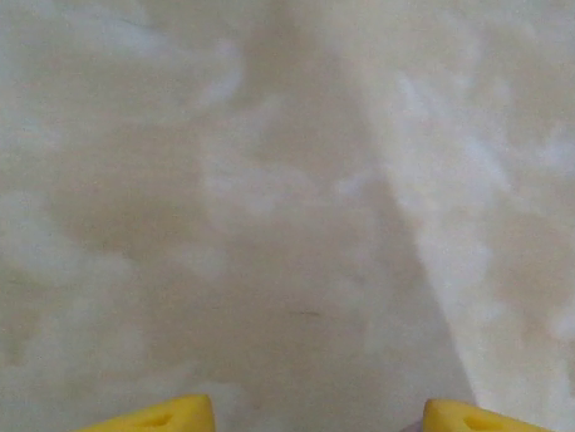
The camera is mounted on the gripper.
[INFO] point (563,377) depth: 6.6 in.
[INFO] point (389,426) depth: 5.8 in.
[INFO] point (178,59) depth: 5.3 in.
